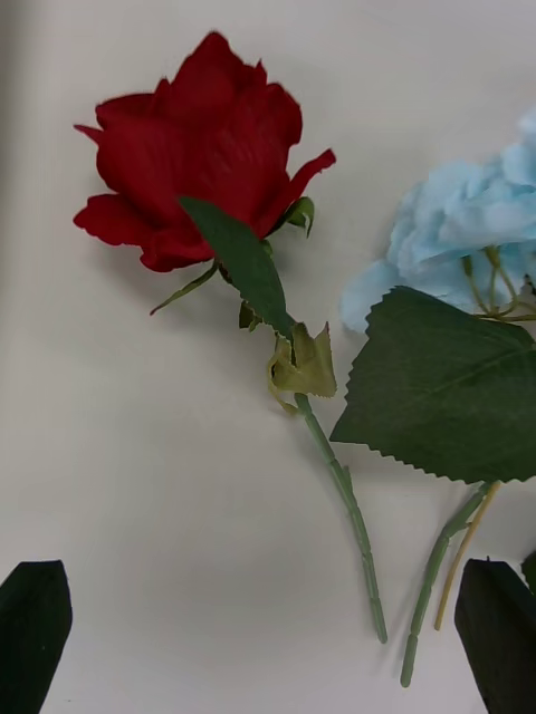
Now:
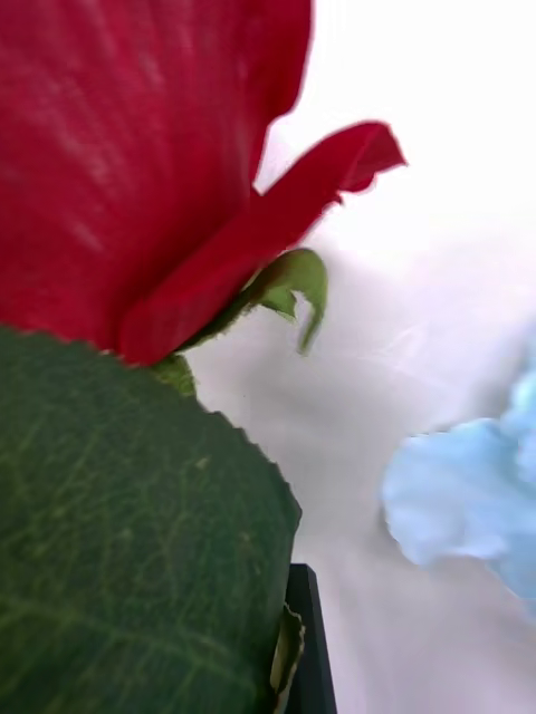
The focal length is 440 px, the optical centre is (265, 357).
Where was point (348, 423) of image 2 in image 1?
[314, 280]
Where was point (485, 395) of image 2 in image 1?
[376, 256]
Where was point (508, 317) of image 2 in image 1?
[380, 214]
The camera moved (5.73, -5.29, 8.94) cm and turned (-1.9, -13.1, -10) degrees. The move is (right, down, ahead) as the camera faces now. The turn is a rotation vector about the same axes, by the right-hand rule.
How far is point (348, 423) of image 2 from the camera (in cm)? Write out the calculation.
Match in image 1: (314, 280)
Lens distortion: small
Corrected for the turn = (314, 280) rotated by (1.9, 13.1, 10) degrees = (436, 279)
Shift in y = 279 - 423 = -144 px
Pixels from centre = 279 - 357 = -78 px
Depth = (focal length * move down - pixels from centre * move ahead) / shift = (440 * (-5.29) - (-78) * 8.94) / (-144) = (-2327.6 - (-697.32)) / (-144) = -1630.28 / (-144) = 11.3 cm
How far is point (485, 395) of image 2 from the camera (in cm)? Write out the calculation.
Match in image 1: (376, 256)
Lens distortion: small
Corrected for the turn = (376, 256) rotated by (1.9, 13.1, 10) degrees = (512, 262)
Shift in y = 262 - 395 = -133 px
Pixels from centre = 262 - 357 = -95 px
Depth = (focal length * move down - pixels from centre * move ahead) / shift = (440 * (-5.29) - (-95) * 8.94) / (-133) = (-2327.6 - (-849.3)) / (-133) = -1478.3 / (-133) = 11.1 cm
